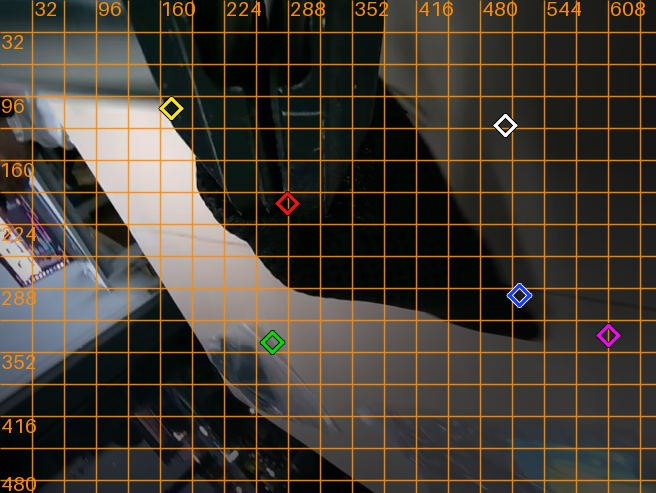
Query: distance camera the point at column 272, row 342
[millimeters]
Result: 484
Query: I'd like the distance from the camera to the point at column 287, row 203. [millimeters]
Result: 80
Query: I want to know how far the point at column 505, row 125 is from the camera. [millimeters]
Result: 158
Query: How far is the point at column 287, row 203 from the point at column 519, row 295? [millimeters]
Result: 164
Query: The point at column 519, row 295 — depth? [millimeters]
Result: 202
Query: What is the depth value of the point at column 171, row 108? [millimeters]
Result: 61
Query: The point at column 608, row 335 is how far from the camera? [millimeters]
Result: 180
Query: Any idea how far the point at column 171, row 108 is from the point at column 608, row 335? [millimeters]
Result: 201
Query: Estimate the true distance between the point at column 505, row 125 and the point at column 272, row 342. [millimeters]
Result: 389
